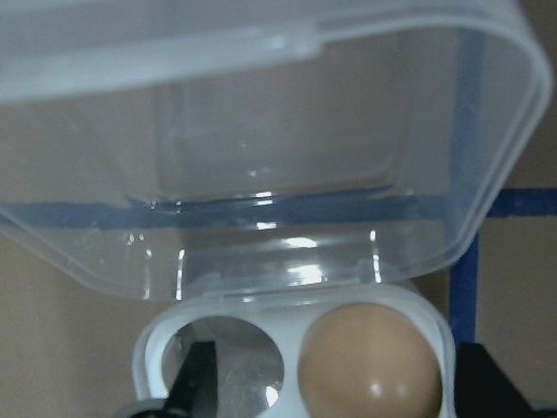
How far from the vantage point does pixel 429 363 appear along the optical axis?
0.140 m

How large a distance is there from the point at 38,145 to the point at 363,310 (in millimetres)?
129

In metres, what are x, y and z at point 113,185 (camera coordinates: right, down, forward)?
(-0.060, -0.009, 0.184)

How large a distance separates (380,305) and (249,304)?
0.040m

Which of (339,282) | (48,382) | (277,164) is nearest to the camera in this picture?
(339,282)

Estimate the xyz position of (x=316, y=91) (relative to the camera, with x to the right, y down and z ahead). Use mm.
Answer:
(13, -40, 168)

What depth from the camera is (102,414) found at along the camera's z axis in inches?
8.10

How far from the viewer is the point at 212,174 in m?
0.179

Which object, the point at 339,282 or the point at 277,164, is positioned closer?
the point at 339,282

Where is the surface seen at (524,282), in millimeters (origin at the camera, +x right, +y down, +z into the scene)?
(90, 27, 181)

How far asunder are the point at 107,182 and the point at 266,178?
5.8 centimetres

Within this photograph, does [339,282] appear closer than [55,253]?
Yes

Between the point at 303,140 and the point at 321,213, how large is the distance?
2.7cm

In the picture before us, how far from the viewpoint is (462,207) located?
176 millimetres

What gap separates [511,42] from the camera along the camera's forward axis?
16.2 cm

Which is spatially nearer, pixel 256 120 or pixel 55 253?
pixel 256 120

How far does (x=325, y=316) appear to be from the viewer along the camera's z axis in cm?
15.1

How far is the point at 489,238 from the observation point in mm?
179

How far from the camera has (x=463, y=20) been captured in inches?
6.19

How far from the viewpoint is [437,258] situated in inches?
7.11

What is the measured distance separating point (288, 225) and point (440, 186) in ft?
0.182

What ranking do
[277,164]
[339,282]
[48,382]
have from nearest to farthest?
[339,282] → [277,164] → [48,382]

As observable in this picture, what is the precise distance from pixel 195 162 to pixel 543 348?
14.6cm
